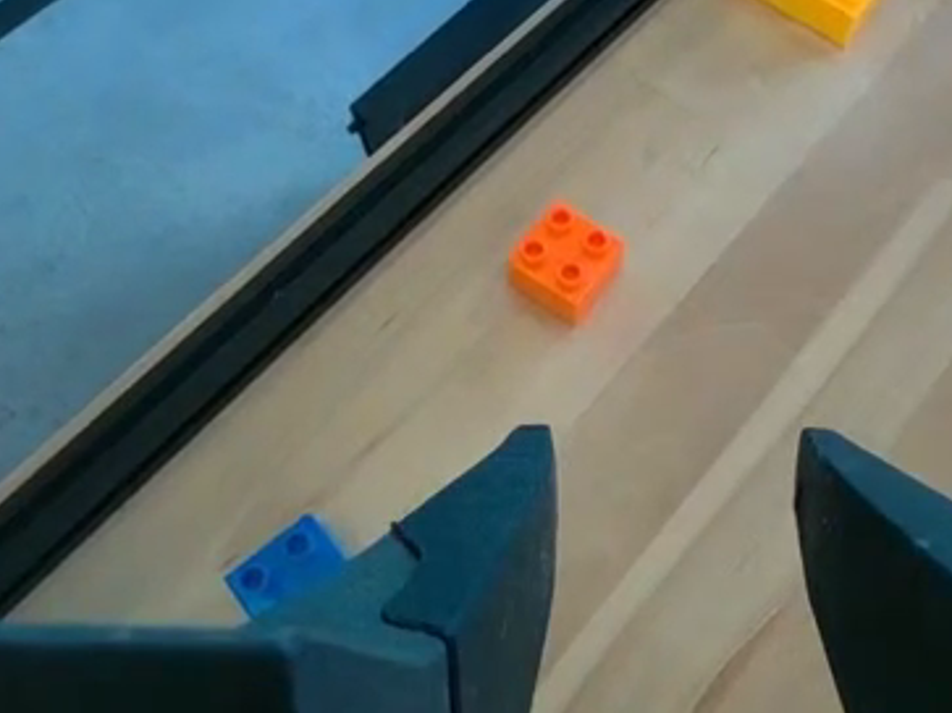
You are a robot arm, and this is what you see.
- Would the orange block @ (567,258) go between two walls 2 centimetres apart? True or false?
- False.
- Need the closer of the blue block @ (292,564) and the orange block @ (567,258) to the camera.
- The blue block.
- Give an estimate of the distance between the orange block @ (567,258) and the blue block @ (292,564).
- 0.139 metres.
